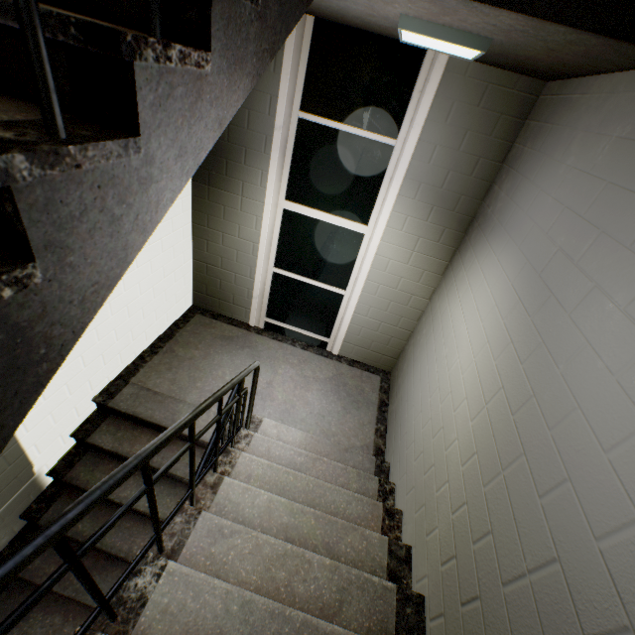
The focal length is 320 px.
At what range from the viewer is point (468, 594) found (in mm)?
1431

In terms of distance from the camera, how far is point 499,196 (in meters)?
2.64

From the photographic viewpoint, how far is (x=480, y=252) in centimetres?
264

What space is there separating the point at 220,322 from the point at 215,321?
2.7 inches

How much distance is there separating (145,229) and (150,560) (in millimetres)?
1565

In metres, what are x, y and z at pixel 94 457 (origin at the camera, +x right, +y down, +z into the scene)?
(-2.15, 1.36, 3.06)

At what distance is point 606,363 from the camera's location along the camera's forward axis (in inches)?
44.5

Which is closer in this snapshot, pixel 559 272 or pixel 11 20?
pixel 11 20

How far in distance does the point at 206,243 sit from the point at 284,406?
2.22 metres

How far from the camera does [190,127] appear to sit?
0.86 m

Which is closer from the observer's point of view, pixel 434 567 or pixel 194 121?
pixel 194 121

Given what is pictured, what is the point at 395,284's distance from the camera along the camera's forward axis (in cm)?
370

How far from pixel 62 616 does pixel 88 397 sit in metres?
1.74

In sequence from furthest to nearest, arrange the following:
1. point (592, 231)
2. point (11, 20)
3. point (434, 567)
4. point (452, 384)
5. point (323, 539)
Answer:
point (452, 384) → point (323, 539) → point (434, 567) → point (592, 231) → point (11, 20)

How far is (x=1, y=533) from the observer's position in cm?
261

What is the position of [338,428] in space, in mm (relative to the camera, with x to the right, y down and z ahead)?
(238, 1233, 3539)

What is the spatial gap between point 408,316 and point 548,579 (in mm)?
2974

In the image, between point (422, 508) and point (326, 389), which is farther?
point (326, 389)

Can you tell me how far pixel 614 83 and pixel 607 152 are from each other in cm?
45

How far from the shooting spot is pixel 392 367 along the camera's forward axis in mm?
4395

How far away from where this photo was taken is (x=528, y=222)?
6.63 feet

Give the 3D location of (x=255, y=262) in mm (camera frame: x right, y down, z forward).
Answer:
(-777, -690, 3979)

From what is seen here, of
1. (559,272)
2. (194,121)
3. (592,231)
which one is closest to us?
(194,121)
